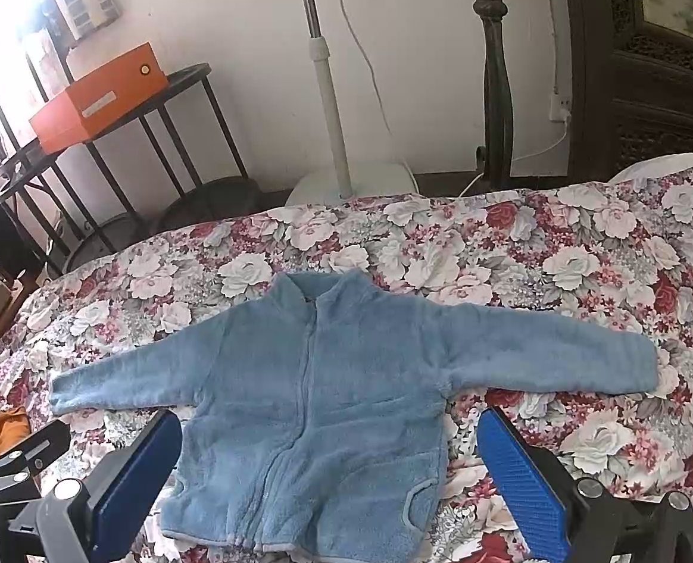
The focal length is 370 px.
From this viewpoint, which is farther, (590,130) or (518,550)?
(590,130)

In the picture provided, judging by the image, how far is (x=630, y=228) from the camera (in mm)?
414

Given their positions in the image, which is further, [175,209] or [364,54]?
[175,209]

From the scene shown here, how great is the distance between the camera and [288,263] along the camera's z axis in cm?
50.9

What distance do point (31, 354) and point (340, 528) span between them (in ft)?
2.37

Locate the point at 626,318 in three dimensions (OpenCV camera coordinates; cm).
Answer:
(32.5, 3.5, 33.1)

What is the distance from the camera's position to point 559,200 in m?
0.48

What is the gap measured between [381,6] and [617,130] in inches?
25.18

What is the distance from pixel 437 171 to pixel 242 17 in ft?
2.39

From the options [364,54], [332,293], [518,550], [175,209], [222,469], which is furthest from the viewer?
[175,209]

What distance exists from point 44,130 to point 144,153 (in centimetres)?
43.9

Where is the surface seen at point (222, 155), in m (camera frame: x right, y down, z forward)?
(-0.382, -0.399, 1.049)

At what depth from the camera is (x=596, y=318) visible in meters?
0.34

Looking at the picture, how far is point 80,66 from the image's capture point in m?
0.79

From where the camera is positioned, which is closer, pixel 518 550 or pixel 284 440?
pixel 518 550

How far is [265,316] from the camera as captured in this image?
1.443 feet

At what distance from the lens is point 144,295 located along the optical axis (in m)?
0.57

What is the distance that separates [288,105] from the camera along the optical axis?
94.5cm

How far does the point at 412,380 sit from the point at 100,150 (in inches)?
48.71

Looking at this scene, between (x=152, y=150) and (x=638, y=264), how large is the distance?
50.17 inches

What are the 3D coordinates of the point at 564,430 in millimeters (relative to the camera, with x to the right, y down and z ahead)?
(210, 137, 282)

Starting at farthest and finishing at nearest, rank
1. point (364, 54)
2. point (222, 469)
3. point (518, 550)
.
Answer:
point (364, 54) > point (222, 469) > point (518, 550)

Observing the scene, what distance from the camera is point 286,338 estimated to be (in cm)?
42.0
